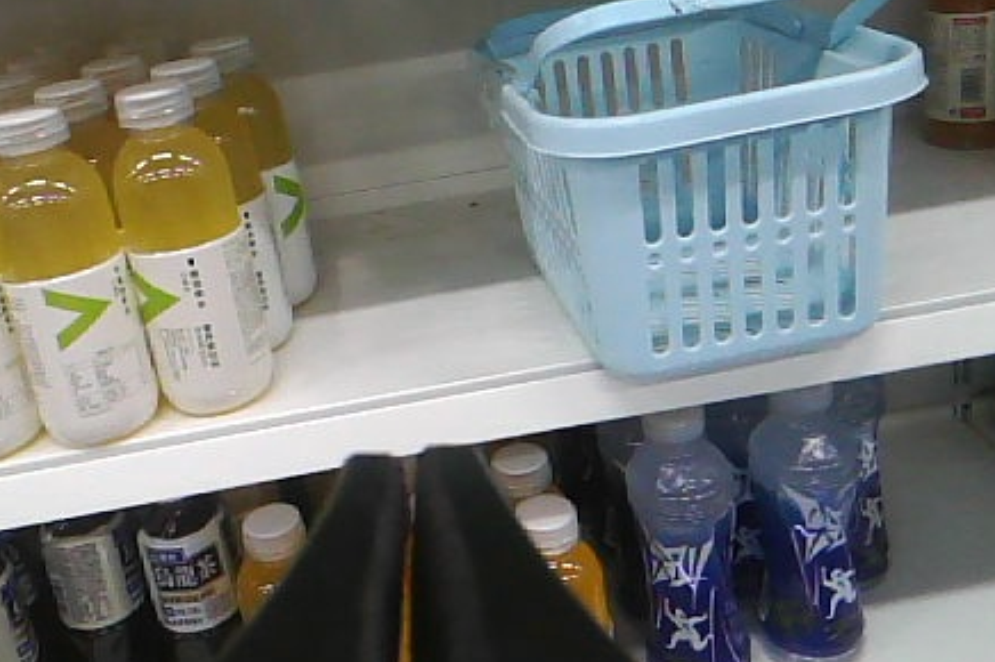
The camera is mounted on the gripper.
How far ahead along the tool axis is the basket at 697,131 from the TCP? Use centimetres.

About 40.2 centimetres

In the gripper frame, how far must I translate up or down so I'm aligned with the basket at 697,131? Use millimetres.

Down 71 millimetres

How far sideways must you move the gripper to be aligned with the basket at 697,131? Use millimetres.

Right 140 millimetres

